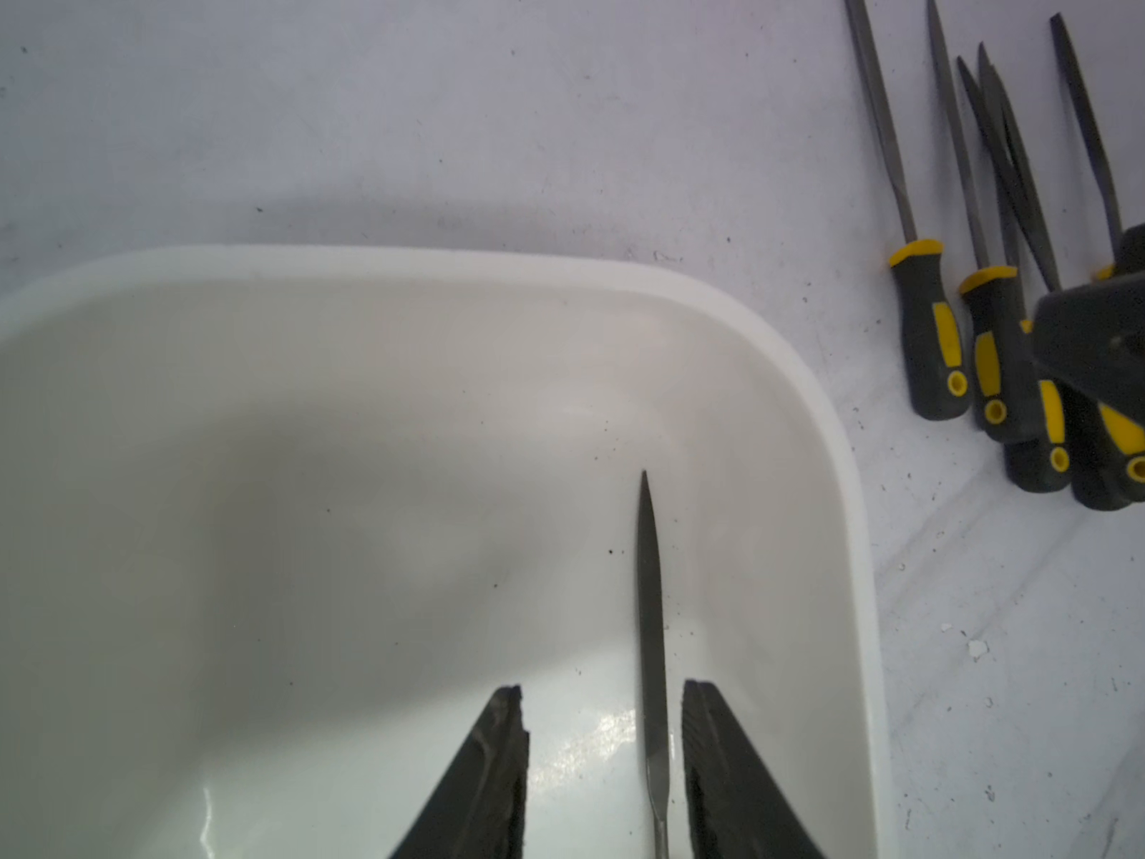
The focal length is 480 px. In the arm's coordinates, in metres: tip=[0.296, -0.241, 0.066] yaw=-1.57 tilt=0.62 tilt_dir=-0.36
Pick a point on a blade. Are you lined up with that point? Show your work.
Blade: at (867, 61)
Where the gripper would land if lowered vertically: (550, 631)
Offset right in the picture ≈ 0.123 m
Offset up in the picture ≈ 0.193 m
Picture right, in the arm's axes = (cos(yaw), sin(yaw)) = (cos(-1.57), sin(-1.57)) = (0.001, -1.000)
Picture up, in the arm's axes = (-sin(yaw), cos(yaw)) = (1.000, 0.001)
Move = offset right × picture right + offset up × picture up = 0.123 × (0.001, -1.000) + 0.193 × (1.000, 0.001) = (0.193, -0.123) m
Goal = tip + move = (0.296, -0.241) + (0.193, -0.123) = (0.489, -0.364) m
Distance to move = √(0.193² + (-0.123)²) = 0.229 m
Lined up (within 0.02 m)? 0.229 ≥ 0.02, so no
